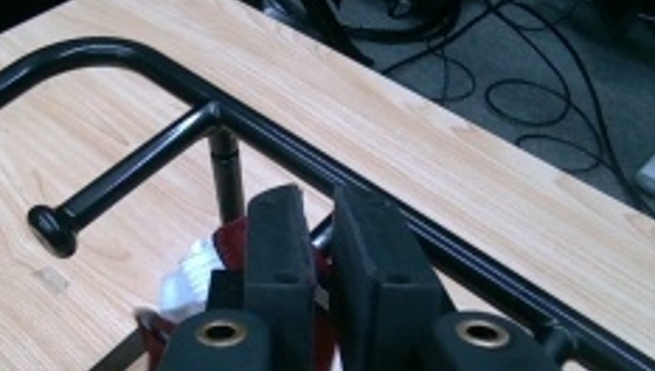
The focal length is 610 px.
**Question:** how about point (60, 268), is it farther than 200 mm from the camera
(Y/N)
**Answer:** Y

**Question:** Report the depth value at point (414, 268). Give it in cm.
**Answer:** 8.0 cm

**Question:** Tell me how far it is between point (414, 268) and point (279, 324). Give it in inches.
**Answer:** 0.7 in

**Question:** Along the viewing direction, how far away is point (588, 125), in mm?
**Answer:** 1441 mm

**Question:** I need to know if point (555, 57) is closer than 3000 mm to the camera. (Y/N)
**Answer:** Y

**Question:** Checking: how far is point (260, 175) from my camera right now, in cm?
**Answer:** 38.9 cm

